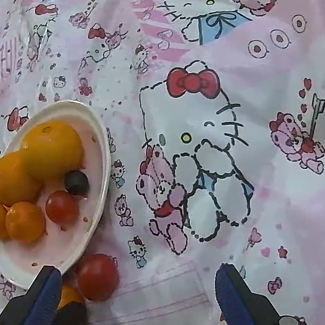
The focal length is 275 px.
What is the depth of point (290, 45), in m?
0.158
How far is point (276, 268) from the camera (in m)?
0.141
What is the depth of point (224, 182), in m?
0.173
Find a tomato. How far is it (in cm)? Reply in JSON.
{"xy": [98, 276], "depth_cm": 20.3}
